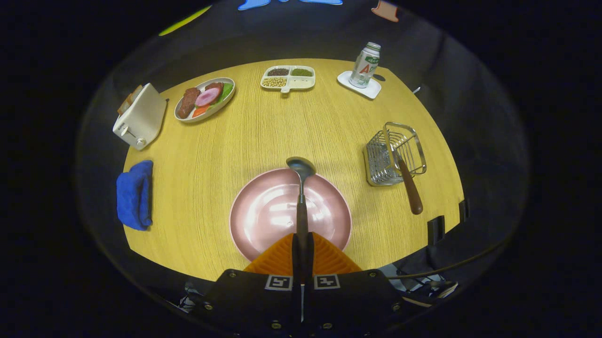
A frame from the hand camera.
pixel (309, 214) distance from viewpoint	25 cm
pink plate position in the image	(263, 211)
